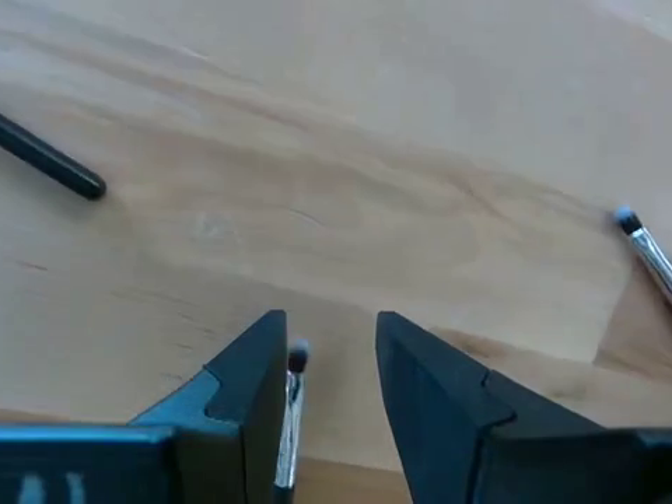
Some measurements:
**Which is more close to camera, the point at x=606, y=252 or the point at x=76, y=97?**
The point at x=76, y=97 is closest.

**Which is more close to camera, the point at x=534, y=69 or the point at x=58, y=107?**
The point at x=58, y=107 is closest.

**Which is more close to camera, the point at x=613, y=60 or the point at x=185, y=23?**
The point at x=185, y=23 is closest.

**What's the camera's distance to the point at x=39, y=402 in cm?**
I'd estimate 10.2 centimeters.

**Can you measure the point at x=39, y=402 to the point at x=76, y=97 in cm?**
roughly 7.1 centimeters

